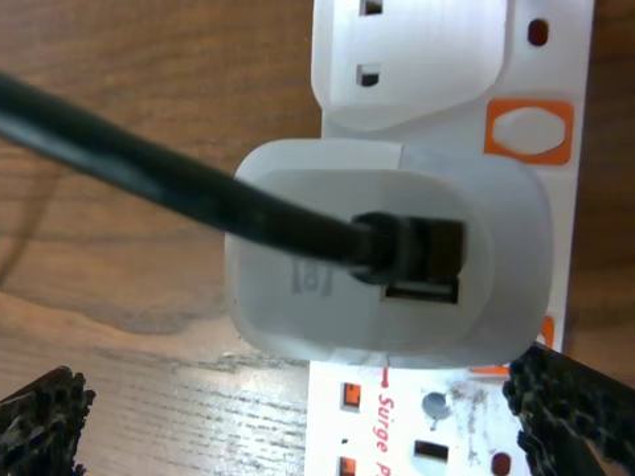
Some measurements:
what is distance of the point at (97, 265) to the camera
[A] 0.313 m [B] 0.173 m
B
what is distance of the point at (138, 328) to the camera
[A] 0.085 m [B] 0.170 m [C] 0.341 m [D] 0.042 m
B
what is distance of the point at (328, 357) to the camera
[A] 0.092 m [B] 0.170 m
A
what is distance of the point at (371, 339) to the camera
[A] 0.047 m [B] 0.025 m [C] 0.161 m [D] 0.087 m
D
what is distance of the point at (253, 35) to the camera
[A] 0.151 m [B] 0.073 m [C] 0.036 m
A
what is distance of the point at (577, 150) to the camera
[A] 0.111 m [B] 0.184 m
A
